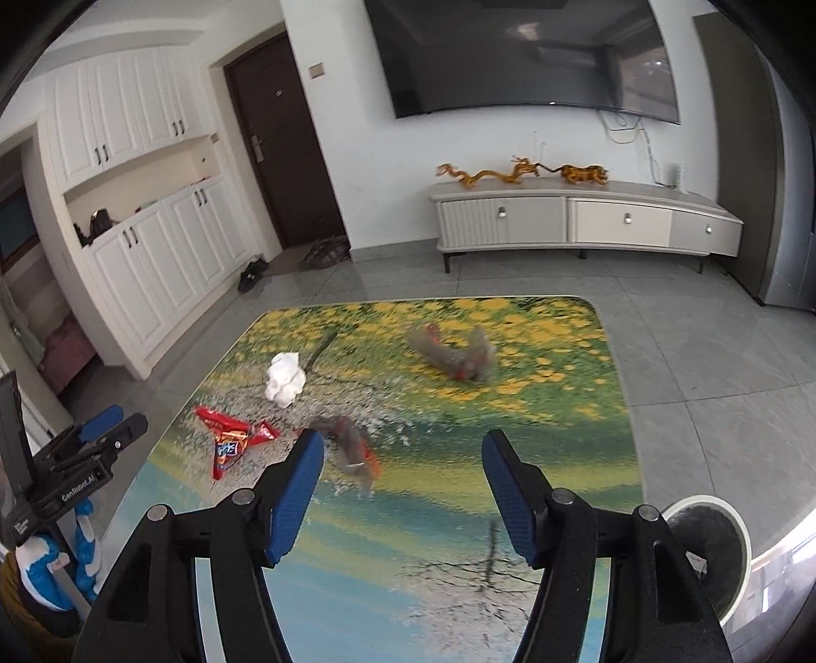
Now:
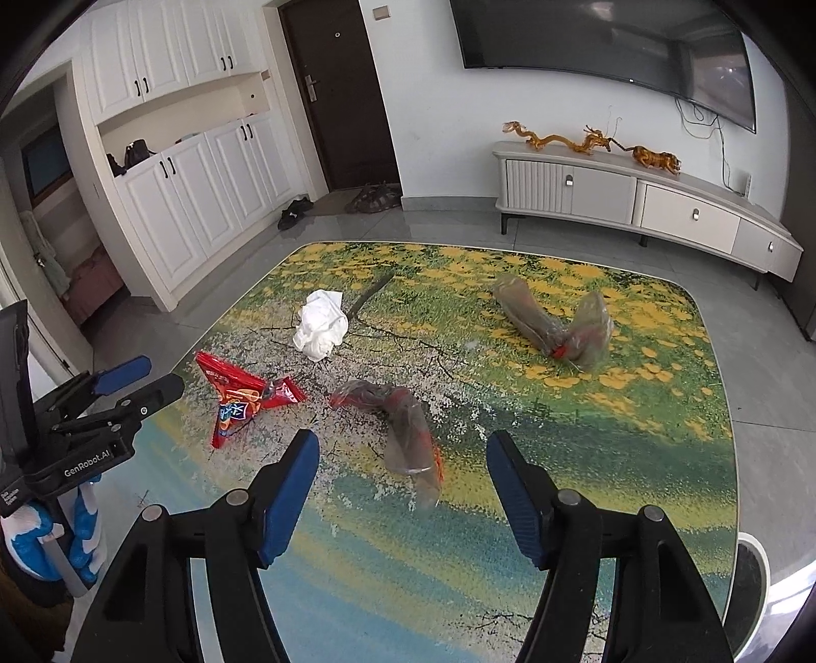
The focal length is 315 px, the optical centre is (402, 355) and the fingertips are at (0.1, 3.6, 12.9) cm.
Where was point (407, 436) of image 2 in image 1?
[350, 449]
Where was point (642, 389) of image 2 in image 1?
[535, 391]
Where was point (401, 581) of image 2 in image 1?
[358, 548]
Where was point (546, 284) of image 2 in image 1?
[458, 322]
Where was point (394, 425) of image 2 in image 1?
[342, 443]
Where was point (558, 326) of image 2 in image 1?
[457, 355]
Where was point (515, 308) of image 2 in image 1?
[424, 347]
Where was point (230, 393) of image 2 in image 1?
[224, 435]
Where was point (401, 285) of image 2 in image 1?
[343, 341]
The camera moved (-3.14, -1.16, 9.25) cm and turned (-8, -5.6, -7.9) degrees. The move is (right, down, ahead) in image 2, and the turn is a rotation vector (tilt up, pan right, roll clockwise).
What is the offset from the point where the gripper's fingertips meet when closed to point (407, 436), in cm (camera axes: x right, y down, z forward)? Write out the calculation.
Match in image 1: (350, 449)
Lens distortion: small
Corrected for the turn = (350, 449) rotated by (8, 5.6, 7.9) degrees = (373, 396)
Disparity in y = 396 - 436 = -40 px
Pixels from centre = 396 - 355 = 41 px
Depth = (focal length × move down - pixels from centre × move ahead) / disparity = (315 × (-1.16) - 41 × 9.25) / (-40) = (-365.4 - 379.25) / (-40) = -744.65 / (-40) = 18.6 cm
Right of the camera = (x - centre x) × depth / focal length = (407 - 402) × 18.6 / 315 = 0.3 cm
Down from the camera = (y - centre y) × depth / focal length = (436 - 355) × 18.6 / 315 = 4.8 cm
From the fingertips = (right, down, depth) - fingertips = (0.3, 4.8, 18.6) - (0.1, 3.6, 12.9) = (0.2, 1.2, 5.7) cm
Would closing now pinch that exact spot? no
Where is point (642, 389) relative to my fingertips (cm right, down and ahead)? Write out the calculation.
Match in image 1: (535, 391)
Lens distortion: too large to triangulate
Depth by eye ≈ 19.7 cm
Right of the camera ≈ 19.2 cm
Down from the camera ≈ 2.8 cm
From the fingertips = (right, down, depth) - fingertips = (19.2, 2.8, 19.7) - (0.1, 3.6, 12.9) = (19.1, -0.8, 6.8) cm
Would closing now pinch that exact spot? no
